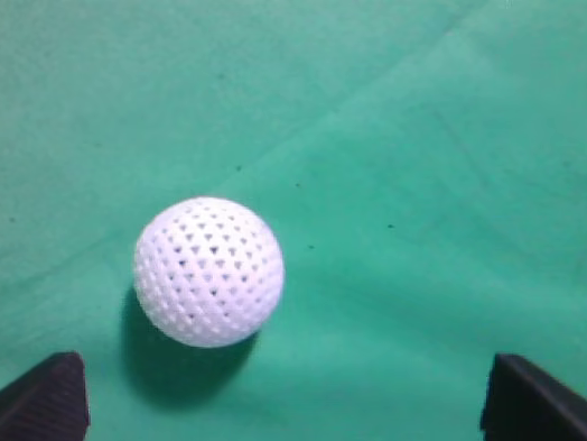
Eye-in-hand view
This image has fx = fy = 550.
For my lab report, what is the width of the ball?
3.8 cm
